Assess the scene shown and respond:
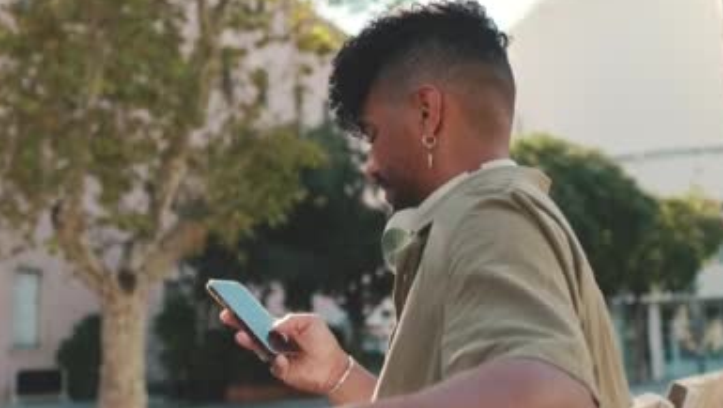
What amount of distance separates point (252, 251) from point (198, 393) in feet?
12.5

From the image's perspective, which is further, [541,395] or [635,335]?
[635,335]

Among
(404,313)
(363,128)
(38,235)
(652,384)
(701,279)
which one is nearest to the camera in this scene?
(404,313)

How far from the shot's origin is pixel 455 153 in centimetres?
164

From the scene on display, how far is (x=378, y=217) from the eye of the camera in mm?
22666

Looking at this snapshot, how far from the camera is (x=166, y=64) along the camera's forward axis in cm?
1150

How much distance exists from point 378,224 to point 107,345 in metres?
11.1

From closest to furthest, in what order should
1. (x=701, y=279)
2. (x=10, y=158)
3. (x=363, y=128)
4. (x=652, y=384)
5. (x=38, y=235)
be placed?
1. (x=363, y=128)
2. (x=10, y=158)
3. (x=38, y=235)
4. (x=652, y=384)
5. (x=701, y=279)

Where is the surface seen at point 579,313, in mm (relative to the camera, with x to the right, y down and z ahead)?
(303, 151, 1377)

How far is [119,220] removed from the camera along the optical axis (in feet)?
37.8

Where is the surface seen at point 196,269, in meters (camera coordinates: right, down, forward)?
(-3.76, 1.51, 23.13)

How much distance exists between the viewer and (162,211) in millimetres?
12528

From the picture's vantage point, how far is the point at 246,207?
495 inches

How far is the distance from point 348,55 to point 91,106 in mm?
10165

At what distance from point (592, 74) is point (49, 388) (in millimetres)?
35111

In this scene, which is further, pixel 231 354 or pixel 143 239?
pixel 231 354

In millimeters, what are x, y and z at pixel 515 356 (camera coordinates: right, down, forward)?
(172, 170, 1109)

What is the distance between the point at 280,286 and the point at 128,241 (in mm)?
10442

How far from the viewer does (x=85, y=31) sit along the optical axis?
38.0 feet

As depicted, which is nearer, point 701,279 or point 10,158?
point 10,158

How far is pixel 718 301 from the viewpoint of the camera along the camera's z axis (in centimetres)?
4361

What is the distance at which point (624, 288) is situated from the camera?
30.5 metres

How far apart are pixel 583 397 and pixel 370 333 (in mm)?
24882
